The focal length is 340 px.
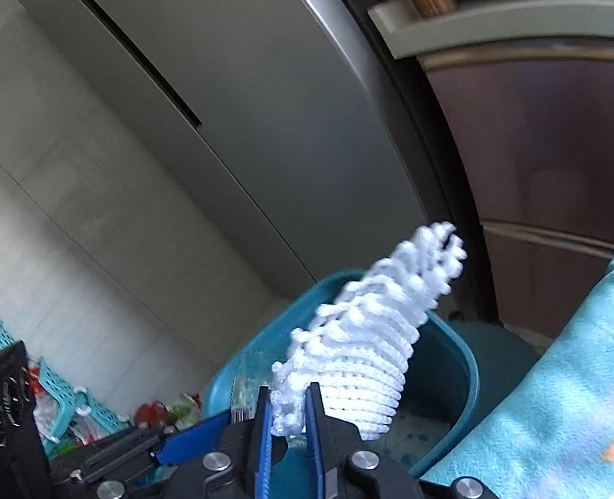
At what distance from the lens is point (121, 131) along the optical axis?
104.1cm

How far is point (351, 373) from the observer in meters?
0.116

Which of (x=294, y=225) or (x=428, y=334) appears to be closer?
(x=428, y=334)

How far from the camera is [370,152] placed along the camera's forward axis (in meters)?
0.523

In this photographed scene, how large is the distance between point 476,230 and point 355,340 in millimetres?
612

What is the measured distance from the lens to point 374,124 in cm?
47.4

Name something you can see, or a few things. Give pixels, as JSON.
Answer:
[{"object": "white foam net", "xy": [365, 350]}]

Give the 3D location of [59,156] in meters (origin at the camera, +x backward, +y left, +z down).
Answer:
(-0.914, 0.822, -0.366)

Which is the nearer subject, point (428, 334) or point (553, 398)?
point (553, 398)

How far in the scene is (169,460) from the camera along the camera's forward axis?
14.7cm

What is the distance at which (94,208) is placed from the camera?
39.89 inches

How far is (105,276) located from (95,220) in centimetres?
20.5

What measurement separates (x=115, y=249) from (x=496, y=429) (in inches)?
48.28

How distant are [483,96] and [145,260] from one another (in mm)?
1140

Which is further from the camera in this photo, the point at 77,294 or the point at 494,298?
the point at 77,294

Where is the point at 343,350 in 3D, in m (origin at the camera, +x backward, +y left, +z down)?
(-0.116, -0.013, 0.035)

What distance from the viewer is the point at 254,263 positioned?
1.336m

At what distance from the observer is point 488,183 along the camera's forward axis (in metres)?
0.515
